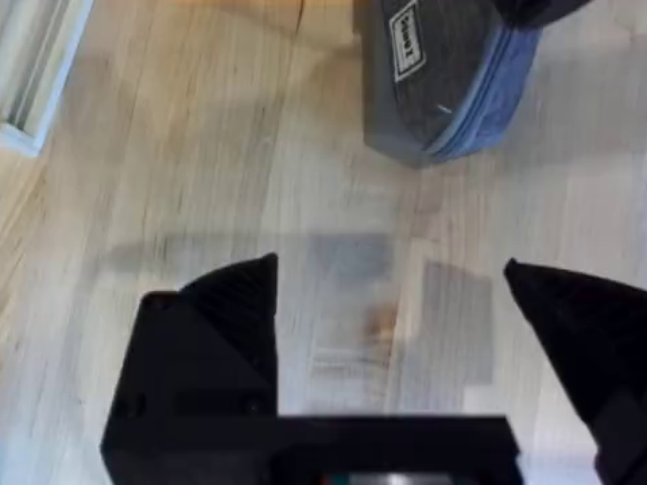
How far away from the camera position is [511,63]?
24.7cm

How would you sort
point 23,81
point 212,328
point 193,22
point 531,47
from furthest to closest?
1. point 193,22
2. point 23,81
3. point 531,47
4. point 212,328

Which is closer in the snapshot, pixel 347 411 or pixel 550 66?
pixel 347 411

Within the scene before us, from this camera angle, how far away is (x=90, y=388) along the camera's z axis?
281 mm

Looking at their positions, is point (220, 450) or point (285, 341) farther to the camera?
point (285, 341)

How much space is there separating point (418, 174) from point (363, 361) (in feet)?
0.393

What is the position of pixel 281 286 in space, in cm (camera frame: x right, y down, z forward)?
(-2.6, 2.7, 29.7)

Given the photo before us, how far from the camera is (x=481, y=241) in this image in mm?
311

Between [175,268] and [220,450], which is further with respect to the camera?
[175,268]

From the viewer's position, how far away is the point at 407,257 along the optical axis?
1.004 ft

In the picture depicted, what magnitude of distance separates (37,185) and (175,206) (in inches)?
3.44

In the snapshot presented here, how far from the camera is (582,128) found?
1.063ft

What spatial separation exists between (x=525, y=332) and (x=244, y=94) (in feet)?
0.739

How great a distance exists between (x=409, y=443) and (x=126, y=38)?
304mm

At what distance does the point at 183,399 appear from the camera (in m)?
0.106

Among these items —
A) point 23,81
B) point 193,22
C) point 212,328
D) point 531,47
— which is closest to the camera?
point 212,328

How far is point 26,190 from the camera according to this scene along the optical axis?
28.9cm

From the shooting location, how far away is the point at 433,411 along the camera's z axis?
298mm

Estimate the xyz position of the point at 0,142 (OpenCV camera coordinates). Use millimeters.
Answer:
(-184, -57, 266)

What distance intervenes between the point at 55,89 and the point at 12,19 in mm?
43

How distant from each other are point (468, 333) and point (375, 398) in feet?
0.224

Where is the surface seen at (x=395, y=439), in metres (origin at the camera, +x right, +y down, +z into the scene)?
(0.013, 0.037, 0.092)

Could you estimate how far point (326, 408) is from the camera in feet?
0.960
